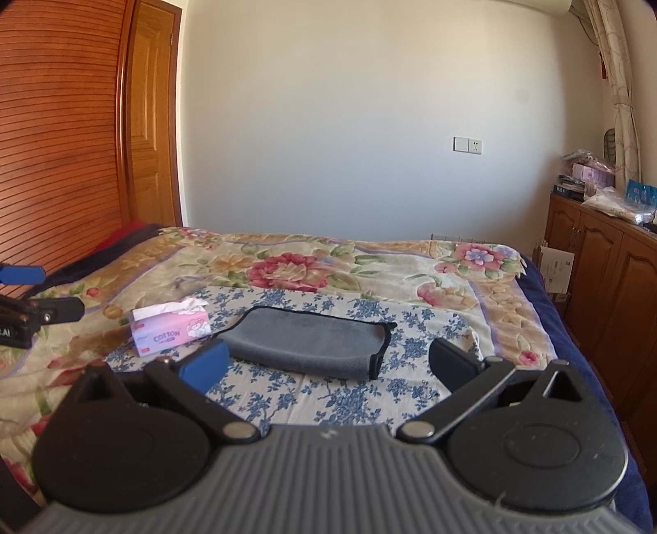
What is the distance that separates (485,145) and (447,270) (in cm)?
106.0

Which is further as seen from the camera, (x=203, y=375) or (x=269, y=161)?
(x=269, y=161)

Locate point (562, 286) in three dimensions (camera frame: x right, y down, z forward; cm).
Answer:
(121.7, 8.5, 125.1)

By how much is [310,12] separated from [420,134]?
3.448ft

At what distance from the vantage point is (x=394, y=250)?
3.385 feet

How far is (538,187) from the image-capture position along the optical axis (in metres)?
1.477

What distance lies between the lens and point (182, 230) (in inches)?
46.23

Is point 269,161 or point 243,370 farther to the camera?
point 269,161

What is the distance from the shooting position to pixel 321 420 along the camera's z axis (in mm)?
377

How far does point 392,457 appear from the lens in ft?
0.157

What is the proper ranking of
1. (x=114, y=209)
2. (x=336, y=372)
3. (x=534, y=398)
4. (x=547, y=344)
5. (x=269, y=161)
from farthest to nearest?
(x=269, y=161)
(x=114, y=209)
(x=547, y=344)
(x=336, y=372)
(x=534, y=398)

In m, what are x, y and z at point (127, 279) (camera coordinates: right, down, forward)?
(-0.611, 0.028, 0.769)

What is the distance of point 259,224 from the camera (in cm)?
200.0

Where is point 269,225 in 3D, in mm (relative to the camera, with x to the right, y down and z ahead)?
(-409, -294, 1989)

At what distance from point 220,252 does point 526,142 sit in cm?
173.3

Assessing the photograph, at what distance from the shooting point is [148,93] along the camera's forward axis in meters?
1.477

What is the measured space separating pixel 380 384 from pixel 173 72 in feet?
7.548

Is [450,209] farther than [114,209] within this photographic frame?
Yes

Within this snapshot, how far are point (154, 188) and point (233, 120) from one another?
0.695m

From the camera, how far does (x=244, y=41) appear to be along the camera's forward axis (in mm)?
1518

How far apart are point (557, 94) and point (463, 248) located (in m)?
1.348

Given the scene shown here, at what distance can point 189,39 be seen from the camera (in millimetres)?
1556

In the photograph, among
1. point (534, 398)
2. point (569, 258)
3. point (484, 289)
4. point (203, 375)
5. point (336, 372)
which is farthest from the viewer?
point (569, 258)
